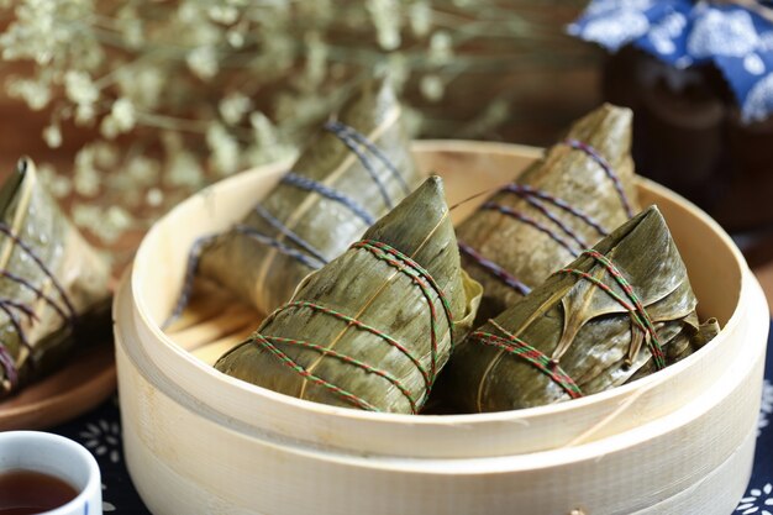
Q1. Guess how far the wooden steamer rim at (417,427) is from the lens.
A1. Close to 47.9 centimetres.

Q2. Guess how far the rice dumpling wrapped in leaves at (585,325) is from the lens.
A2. Close to 52.2 centimetres.

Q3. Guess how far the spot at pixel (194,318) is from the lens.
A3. Close to 65.5 centimetres.

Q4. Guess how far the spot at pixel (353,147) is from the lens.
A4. Close to 65.4 centimetres.

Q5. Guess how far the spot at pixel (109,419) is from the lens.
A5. Close to 61.5 centimetres.

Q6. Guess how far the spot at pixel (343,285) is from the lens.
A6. Close to 52.6 centimetres.

